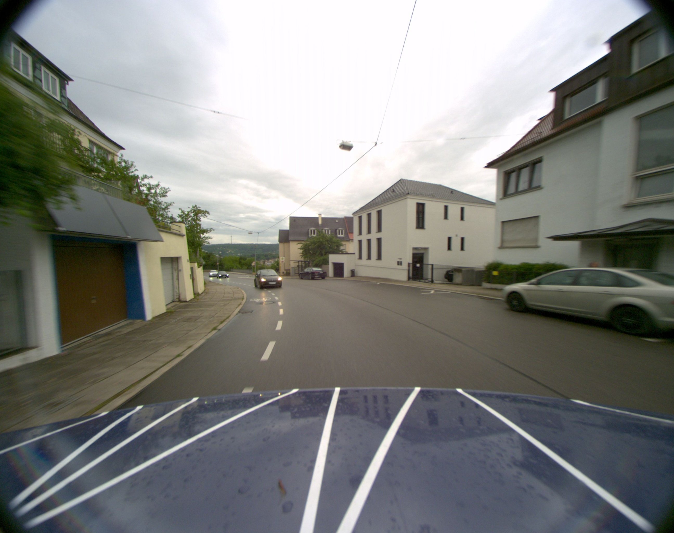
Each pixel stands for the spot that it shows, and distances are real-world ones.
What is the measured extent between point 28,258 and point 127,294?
10.1ft

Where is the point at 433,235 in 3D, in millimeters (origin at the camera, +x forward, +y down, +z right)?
(21914, -3145, 8835)

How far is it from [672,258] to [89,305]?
16.3 m

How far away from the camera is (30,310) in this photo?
13.4 ft

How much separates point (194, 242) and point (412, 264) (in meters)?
17.4

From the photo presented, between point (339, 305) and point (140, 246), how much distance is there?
22.1 feet

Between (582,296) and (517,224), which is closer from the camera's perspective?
(582,296)

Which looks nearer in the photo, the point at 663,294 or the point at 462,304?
the point at 663,294

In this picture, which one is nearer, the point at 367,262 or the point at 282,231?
the point at 367,262

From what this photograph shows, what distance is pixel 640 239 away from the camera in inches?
287

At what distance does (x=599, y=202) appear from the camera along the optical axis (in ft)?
31.4

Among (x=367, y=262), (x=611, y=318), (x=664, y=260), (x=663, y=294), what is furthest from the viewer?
(x=367, y=262)

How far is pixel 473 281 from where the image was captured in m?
18.8

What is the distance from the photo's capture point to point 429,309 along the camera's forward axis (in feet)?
28.3

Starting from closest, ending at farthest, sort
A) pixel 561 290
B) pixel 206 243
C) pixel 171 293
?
pixel 561 290
pixel 171 293
pixel 206 243

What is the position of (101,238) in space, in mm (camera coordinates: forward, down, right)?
(4985, -646, -4999)

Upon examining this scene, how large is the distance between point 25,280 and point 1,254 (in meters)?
0.53

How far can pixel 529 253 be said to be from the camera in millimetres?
12806

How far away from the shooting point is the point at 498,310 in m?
8.63

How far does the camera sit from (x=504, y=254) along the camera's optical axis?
14.4m

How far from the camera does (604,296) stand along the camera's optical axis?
5525 millimetres

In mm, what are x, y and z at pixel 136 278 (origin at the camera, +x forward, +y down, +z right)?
(6946, 277, -5922)

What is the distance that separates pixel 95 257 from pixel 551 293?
1205 centimetres
